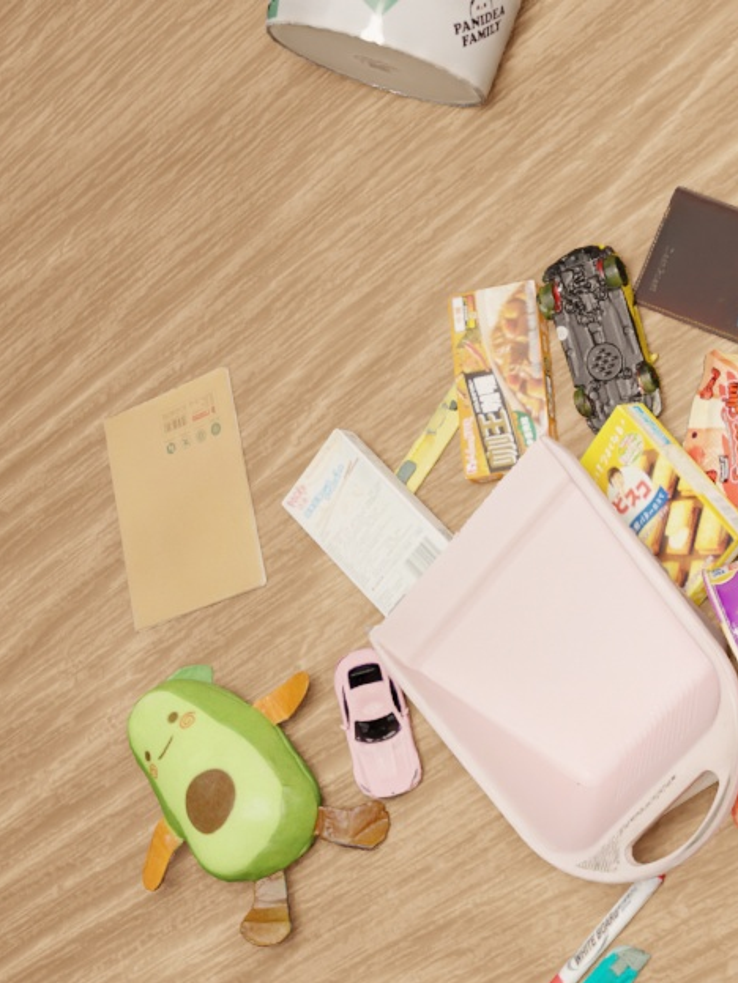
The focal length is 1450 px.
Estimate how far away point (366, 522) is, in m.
1.169
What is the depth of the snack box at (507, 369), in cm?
115.3
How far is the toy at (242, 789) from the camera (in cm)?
118.8
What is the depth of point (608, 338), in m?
1.093
